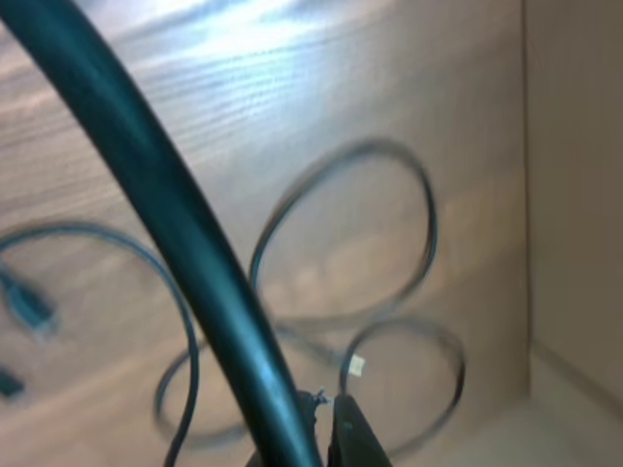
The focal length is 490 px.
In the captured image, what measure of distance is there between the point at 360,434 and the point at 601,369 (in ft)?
1.771

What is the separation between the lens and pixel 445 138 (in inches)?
16.81

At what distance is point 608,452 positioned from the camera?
0.553 m

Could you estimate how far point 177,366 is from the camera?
1.339 feet

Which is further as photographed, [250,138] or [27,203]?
[250,138]

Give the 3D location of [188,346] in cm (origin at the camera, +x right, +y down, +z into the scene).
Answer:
(-10.1, 9.4, 40.5)

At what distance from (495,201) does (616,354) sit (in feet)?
0.645

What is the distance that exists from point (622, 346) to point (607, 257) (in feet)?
0.332

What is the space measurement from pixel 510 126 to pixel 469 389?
32.7 centimetres

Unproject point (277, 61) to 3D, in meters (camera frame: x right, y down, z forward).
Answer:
(-0.023, -0.119, 0.342)

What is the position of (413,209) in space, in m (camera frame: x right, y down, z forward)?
(0.093, -0.022, 0.443)

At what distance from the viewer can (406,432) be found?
57.8cm

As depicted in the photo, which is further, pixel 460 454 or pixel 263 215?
pixel 460 454

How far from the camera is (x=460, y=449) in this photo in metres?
0.644

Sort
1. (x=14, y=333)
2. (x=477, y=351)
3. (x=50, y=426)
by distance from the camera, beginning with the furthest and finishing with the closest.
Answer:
(x=477, y=351) > (x=50, y=426) > (x=14, y=333)

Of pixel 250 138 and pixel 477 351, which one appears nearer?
pixel 250 138

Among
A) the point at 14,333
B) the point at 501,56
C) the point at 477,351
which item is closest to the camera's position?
the point at 14,333

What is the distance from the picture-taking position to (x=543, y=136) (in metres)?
0.443

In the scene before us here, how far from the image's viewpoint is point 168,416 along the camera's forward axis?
424 millimetres

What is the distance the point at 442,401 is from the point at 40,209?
1.566 feet

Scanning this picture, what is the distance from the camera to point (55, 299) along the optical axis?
1.131 feet

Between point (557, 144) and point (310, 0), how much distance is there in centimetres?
25.3

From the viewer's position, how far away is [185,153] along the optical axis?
341 millimetres
